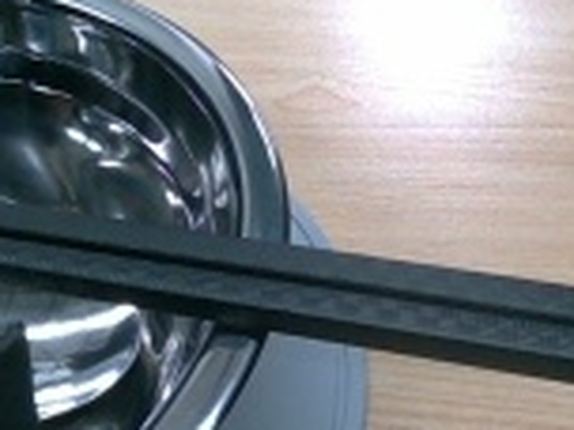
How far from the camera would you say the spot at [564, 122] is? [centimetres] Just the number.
21.3
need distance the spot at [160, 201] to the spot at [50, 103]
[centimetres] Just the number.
3.2
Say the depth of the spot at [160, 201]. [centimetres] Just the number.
15.5
